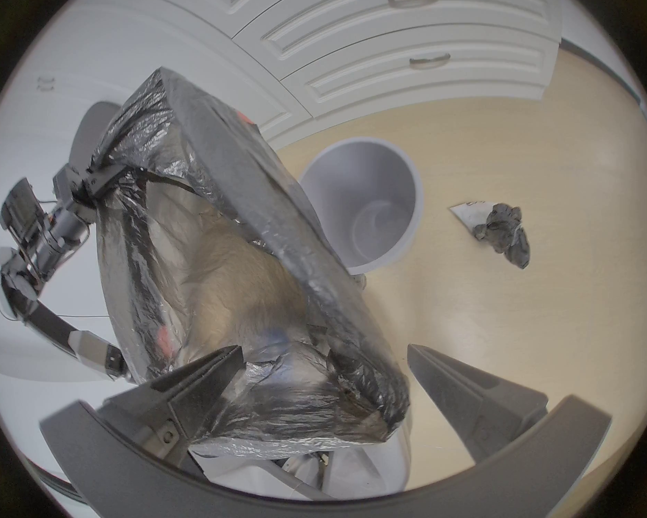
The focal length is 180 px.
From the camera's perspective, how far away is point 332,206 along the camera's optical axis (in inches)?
16.15

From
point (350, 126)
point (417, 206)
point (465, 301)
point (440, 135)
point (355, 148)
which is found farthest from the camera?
point (350, 126)

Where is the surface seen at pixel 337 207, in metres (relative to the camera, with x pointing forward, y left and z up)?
(0.425, -0.035, 0.124)

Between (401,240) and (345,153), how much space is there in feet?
0.64

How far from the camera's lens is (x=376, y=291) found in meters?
0.46

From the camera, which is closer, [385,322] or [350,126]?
[385,322]

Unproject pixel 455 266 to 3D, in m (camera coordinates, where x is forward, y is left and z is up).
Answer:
(0.367, -0.314, -0.016)

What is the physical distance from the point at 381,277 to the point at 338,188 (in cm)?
24.8

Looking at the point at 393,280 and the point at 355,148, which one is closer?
the point at 355,148

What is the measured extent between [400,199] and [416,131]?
0.27m

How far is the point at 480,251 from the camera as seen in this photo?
0.34m

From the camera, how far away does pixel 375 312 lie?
1.503 ft

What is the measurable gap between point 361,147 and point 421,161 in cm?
26.3

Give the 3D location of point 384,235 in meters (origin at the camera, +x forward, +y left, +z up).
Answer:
(0.459, -0.163, 0.063)

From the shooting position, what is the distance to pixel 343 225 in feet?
1.55

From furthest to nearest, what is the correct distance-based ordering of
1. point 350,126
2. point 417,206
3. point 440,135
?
point 350,126
point 440,135
point 417,206

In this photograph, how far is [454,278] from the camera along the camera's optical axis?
0.36 meters

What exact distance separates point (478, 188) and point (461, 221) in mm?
100

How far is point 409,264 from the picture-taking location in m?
0.42

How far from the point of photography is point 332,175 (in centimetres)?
34.1

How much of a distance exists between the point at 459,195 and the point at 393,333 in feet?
1.28

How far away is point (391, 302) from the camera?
43.9 cm

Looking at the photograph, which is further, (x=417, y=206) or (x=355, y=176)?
(x=355, y=176)
